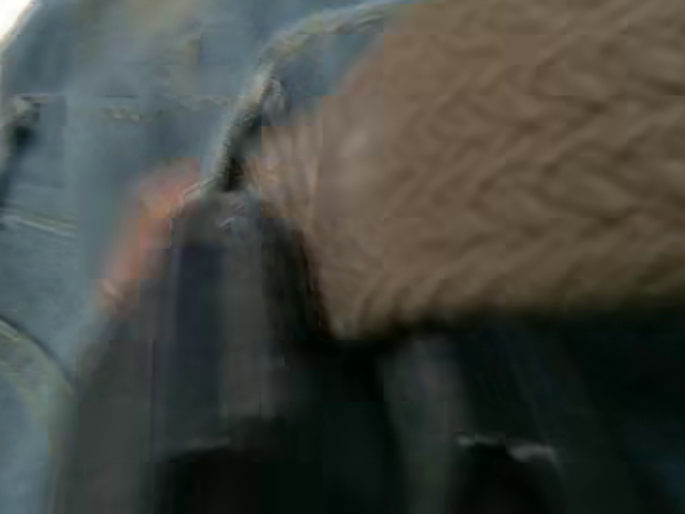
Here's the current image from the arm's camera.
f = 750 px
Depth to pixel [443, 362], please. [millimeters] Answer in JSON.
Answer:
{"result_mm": 62}
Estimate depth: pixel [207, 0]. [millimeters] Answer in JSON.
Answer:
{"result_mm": 207}
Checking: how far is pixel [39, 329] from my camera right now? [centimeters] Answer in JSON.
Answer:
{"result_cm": 22}
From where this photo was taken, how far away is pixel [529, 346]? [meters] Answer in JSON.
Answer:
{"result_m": 0.06}
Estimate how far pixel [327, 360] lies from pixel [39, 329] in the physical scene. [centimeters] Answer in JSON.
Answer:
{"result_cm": 17}
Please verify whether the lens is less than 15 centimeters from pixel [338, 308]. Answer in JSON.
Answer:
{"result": true}
